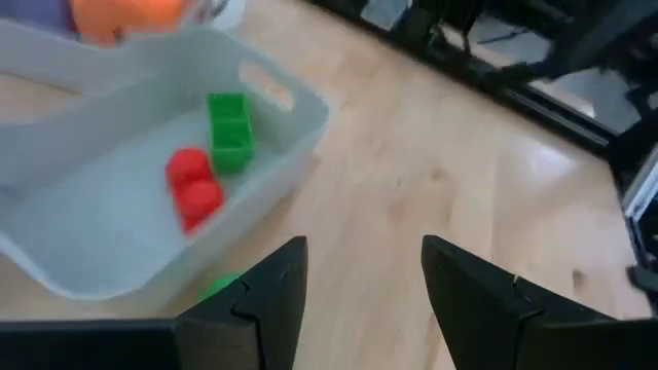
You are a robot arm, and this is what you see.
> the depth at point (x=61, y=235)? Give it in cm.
About 21.2 cm
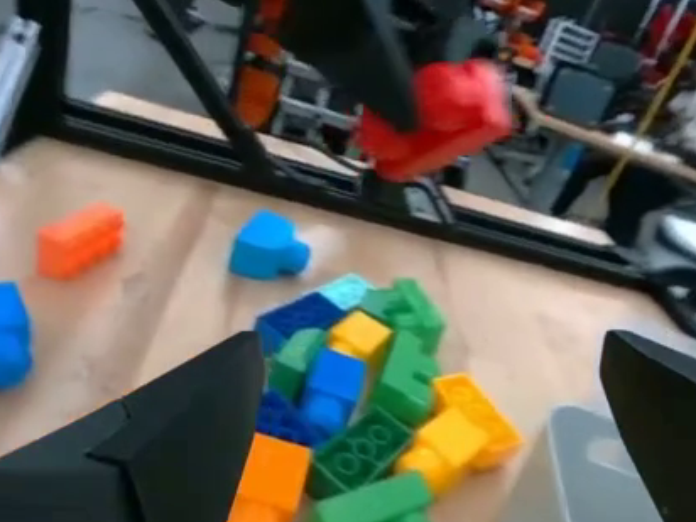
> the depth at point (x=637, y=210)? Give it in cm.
About 244.2 cm
